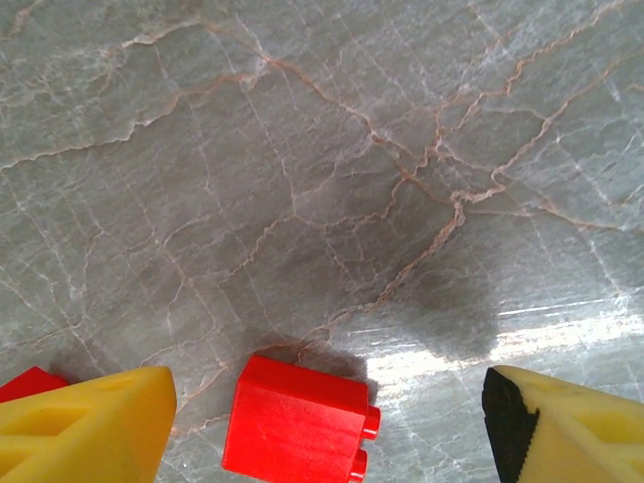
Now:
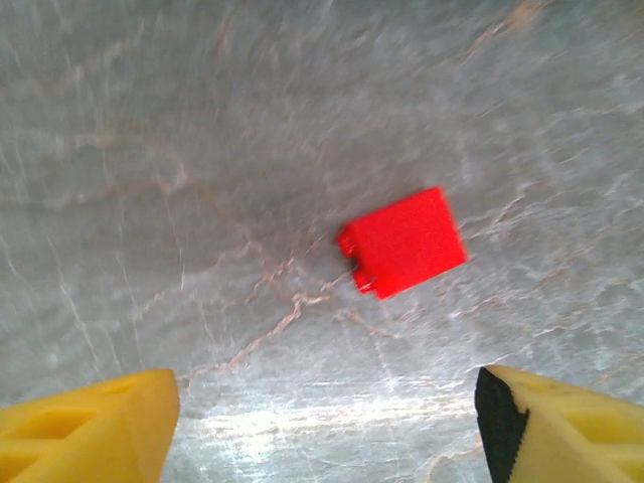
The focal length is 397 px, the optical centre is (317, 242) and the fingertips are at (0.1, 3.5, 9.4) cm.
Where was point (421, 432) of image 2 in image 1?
out of view
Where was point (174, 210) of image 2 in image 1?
[262, 109]
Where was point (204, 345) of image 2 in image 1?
[339, 283]
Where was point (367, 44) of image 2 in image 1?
out of view
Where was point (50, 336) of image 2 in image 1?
[157, 298]
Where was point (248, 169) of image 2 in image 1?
[350, 20]
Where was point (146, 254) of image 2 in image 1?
[240, 177]
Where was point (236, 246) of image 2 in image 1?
[356, 140]
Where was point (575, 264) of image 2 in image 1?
out of view
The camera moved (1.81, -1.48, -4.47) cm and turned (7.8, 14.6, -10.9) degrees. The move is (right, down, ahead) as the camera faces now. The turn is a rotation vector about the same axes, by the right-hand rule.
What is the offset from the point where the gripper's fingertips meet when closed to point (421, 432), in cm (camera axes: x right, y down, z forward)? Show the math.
In image 1: out of view, so can't triangulate
Depth ≈ 17.1 cm
Right of the camera = (x − centre x) × depth ÷ focal length = (421 − 317) × 17.1 ÷ 397 = 4.5 cm
Down from the camera = (y − centre y) × depth ÷ focal length = (432 − 242) × 17.1 ÷ 397 = 8.2 cm
From the fingertips = (right, down, depth) − fingertips = (4.5, 8.2, 17.1) − (0.1, 3.5, 9.4) = (4.4, 4.7, 7.7) cm
If I closed now, would that point be between the fingertips? no
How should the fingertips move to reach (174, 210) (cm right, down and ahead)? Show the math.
In image 1: (262, 109)
Lens distortion: small
Corrected for the turn = (262, 109) rotated by (-7.8, -14.6, 10.9) degrees = (180, 143)
Disparity in y = 143 − 210 = -67 px
Pixels from centre = 143 − 242 = -99 px
Depth = (focal length × move down − pixels from centre × move ahead) ÷ disparity = (397 × (-1.48) − (-99) × (-4.47)) ÷ (-67) = (-587.56 − 442.53) ÷ (-67) = -1030.09 ÷ (-67) = 15.4 cm
Right of the camera = (x − centre x) × depth ÷ focal length = (174 − 317) × 15.4 ÷ 397 = -5.5 cm
Down from the camera = (y − centre y) × depth ÷ focal length = (210 − 242) × 15.4 ÷ 397 = -1.2 cm
From the fingertips = (right, down, depth) − fingertips = (-5.5, -1.2, 15.4) − (0.1, 3.5, 9.4) = (-5.6, -4.7, 6.0) cm
If I closed now, would that point be between the fingertips? no
